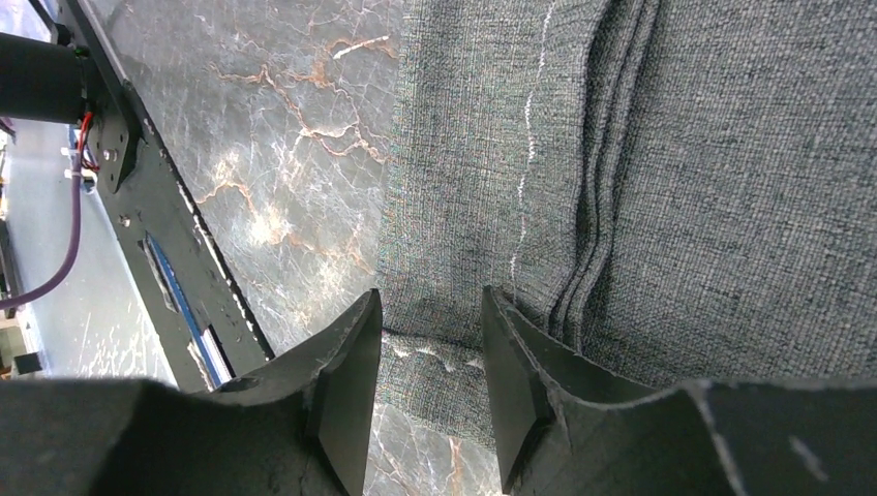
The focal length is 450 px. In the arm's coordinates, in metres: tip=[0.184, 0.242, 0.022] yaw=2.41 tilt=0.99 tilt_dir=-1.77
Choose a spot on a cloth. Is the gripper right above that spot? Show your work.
Cloth: pixel (723, 155)
Spot straight below the gripper: (451, 294)
Error right in the picture ≈ 0.080 m
Error up in the picture ≈ 0.042 m
Picture right, in the arm's axes = (cos(yaw), sin(yaw)) = (cos(2.41), sin(2.41)) = (-0.744, 0.668)
Picture up, in the arm's axes = (-sin(yaw), cos(yaw)) = (-0.668, -0.744)
Move = error right · picture right + error up · picture up = 0.080 · (-0.744, 0.668) + 0.042 · (-0.668, -0.744) = (-0.088, 0.022) m
Goal = tip + move = (0.184, 0.242) + (-0.088, 0.022) = (0.096, 0.264) m
Length of the move = √((-0.088)² + 0.022²) = 0.091 m
Lined up (within 0.02 m)? 0.091 ≥ 0.02, so no
